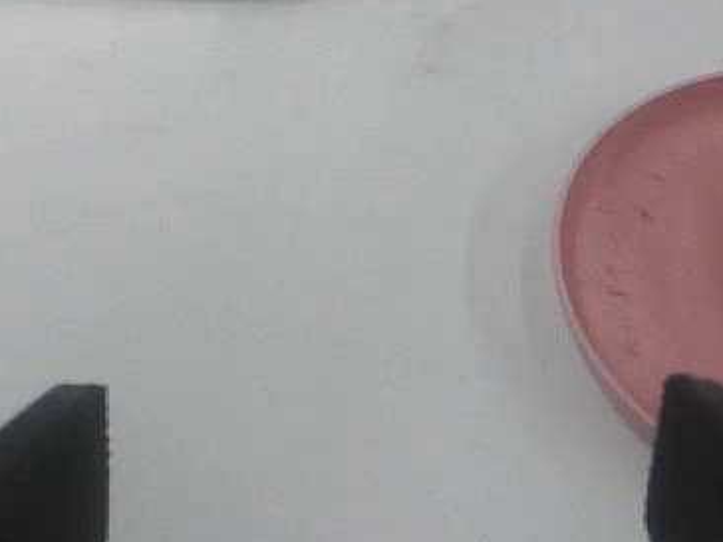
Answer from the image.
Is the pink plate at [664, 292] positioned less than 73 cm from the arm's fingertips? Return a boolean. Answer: true
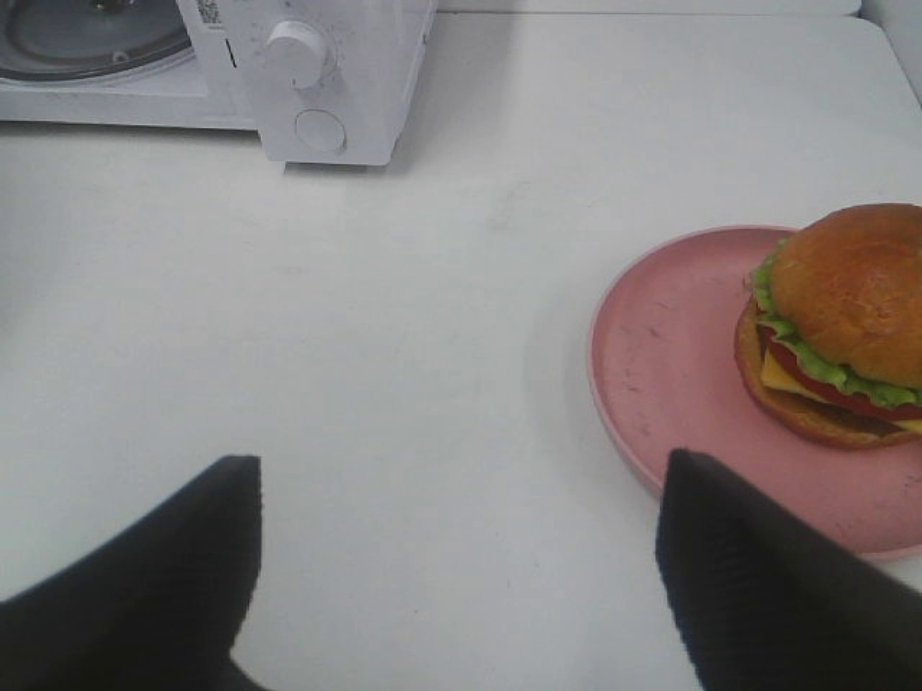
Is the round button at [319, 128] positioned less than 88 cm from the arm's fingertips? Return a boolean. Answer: true
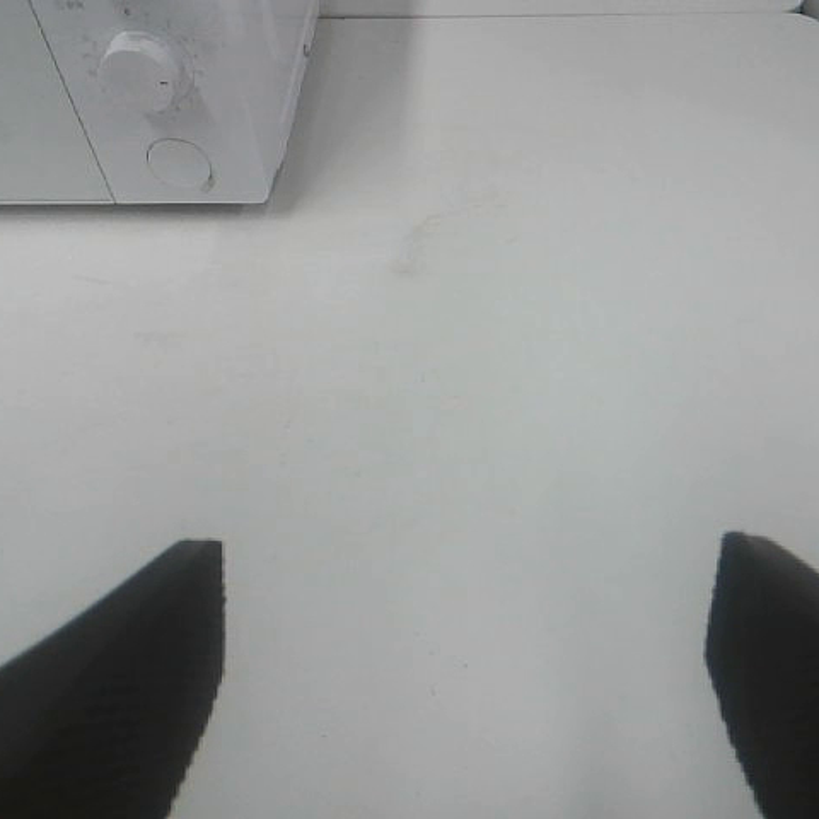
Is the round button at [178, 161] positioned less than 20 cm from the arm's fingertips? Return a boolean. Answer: false
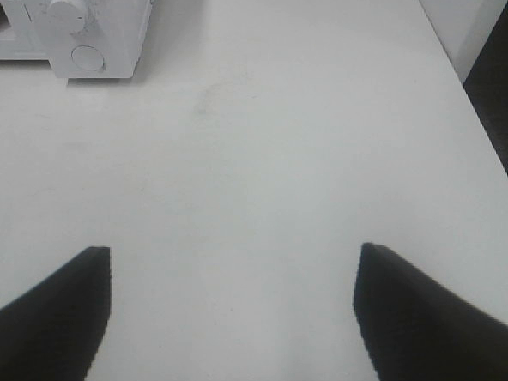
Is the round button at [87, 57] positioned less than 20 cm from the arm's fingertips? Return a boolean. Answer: false
